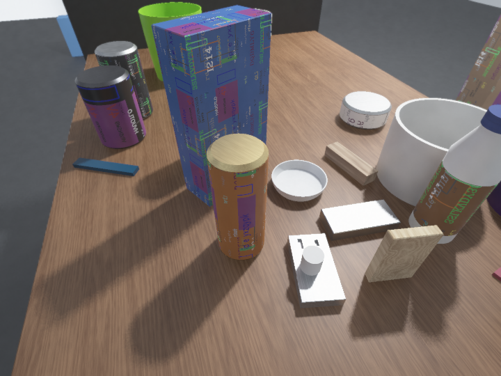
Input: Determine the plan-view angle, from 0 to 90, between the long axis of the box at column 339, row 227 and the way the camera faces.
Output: 79 deg
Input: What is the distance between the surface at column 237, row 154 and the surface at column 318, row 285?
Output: 15 centimeters
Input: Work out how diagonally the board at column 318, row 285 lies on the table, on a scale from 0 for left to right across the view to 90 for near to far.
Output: 86 deg
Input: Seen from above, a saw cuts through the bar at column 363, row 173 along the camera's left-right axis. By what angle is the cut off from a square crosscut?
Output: 30 deg
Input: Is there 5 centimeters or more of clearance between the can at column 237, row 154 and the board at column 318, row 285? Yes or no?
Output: no
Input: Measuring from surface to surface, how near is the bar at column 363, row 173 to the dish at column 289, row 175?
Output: 4 centimeters
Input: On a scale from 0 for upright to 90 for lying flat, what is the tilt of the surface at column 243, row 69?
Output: 0 deg
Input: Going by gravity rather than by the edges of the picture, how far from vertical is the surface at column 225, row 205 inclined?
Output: 0 deg
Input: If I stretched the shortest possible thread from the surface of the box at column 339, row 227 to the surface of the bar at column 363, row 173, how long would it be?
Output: 4 centimeters
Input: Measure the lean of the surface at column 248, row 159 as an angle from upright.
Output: 89 deg
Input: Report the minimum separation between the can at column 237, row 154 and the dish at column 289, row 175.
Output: 6 centimeters
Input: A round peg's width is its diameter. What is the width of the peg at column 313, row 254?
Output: 2 centimeters
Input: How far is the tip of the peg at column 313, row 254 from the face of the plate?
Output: 2 centimeters
